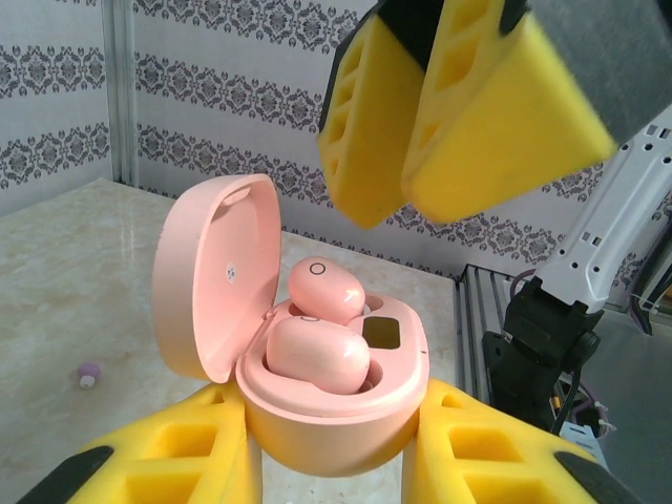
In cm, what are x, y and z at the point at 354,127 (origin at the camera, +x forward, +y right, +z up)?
(12.0, 0.7, 3.7)

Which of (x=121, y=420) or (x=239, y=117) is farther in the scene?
(x=239, y=117)

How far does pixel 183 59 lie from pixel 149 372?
0.585 metres

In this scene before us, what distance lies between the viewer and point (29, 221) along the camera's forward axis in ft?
2.085

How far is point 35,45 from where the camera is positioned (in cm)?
62.3

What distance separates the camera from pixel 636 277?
70.4 cm

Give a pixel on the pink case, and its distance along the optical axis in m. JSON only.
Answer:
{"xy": [315, 415], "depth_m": 0.071}

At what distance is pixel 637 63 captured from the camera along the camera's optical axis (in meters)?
0.084

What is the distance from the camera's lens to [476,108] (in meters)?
0.078

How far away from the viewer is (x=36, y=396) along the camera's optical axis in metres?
0.379

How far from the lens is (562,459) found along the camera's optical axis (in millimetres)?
61

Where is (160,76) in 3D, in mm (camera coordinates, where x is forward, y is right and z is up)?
(775, -320, 339)

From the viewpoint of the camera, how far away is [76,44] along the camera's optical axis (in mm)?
690

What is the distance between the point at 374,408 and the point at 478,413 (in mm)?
20

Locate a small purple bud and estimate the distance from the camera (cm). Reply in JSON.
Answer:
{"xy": [88, 373], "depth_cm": 40.5}

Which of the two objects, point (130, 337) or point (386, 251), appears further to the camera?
point (386, 251)

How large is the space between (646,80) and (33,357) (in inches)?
20.23

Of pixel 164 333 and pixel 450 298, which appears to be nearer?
pixel 164 333

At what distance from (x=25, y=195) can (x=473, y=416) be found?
0.814 meters
